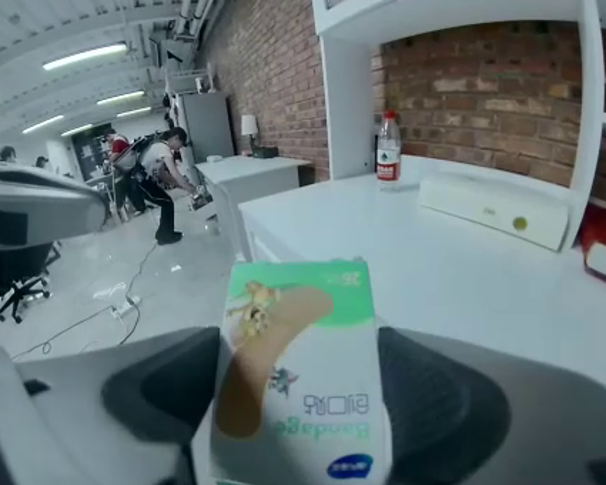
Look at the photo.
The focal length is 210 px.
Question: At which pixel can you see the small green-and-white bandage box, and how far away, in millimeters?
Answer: (x=300, y=387), 76 millimetres

